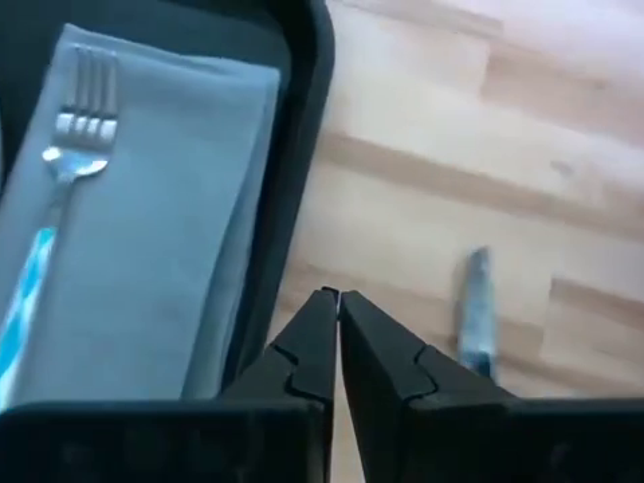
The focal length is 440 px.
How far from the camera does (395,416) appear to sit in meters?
0.067

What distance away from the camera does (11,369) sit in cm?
18.4

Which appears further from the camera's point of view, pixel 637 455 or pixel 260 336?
pixel 260 336

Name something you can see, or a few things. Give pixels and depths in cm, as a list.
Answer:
- napkin (167, 201): 21.7 cm
- knife (478, 315): 22.7 cm

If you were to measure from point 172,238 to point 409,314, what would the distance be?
125mm

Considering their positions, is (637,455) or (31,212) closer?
(637,455)

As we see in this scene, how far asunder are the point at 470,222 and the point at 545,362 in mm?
82

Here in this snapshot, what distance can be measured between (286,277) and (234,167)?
0.209ft

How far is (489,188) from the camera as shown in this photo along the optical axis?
24.3 centimetres

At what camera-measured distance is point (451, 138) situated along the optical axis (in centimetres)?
24.7

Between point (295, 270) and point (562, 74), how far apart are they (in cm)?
19.8

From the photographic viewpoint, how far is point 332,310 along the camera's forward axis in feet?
0.302

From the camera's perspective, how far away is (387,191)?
23.7 cm

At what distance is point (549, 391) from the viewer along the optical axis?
223mm

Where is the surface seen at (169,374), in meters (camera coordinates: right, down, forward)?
(-0.070, 0.061, 0.197)

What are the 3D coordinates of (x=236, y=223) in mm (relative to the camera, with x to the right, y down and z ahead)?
(-43, -9, 218)

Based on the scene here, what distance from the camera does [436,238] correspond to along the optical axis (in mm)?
234

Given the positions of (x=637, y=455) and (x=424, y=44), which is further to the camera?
(x=424, y=44)
